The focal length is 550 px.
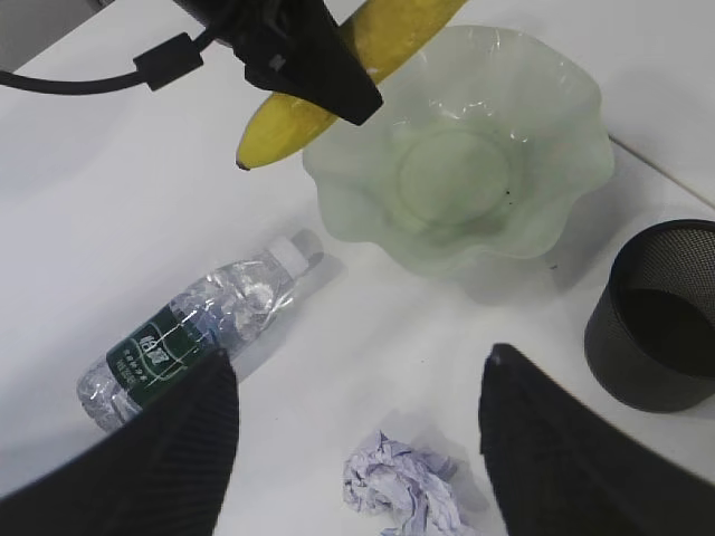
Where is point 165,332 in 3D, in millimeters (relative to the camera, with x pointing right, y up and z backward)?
(-136, -60, -386)

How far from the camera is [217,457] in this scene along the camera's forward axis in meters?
0.10

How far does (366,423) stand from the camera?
15.01 inches

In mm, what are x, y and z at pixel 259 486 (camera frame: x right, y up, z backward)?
(-68, -164, -379)

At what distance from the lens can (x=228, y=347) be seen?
1.322 ft

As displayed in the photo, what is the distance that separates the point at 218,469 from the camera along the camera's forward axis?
104 mm

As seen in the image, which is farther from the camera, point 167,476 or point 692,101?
point 692,101

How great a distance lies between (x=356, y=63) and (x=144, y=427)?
212mm

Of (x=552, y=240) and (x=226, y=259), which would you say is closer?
(x=552, y=240)

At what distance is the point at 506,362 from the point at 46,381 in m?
0.46

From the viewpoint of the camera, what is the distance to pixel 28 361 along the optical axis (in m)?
0.47

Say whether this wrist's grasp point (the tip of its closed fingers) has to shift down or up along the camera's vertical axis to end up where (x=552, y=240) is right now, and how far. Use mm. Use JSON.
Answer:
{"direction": "up", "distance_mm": 29}

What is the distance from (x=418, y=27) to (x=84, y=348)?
37.9 cm

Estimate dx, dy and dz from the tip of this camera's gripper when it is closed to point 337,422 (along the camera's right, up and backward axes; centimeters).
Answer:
(-1.4, -9.8, -26.5)

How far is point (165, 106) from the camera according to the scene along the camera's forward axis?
574 mm

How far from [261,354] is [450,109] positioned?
0.26 meters

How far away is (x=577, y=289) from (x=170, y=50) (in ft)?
0.99

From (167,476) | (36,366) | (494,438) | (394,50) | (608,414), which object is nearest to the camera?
(167,476)

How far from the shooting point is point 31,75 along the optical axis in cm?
65.3

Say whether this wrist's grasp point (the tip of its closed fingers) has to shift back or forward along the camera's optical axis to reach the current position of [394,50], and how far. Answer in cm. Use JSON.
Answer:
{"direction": "forward", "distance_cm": 14.8}

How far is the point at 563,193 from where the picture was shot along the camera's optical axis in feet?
1.26

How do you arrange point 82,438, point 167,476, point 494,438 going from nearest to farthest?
1. point 167,476
2. point 494,438
3. point 82,438

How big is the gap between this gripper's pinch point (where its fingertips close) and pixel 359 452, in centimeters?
23.6

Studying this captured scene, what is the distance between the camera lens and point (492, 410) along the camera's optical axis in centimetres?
10.8

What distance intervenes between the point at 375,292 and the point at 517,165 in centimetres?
15.3

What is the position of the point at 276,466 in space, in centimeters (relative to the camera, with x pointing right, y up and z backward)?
(-5.8, -15.2, -38.2)
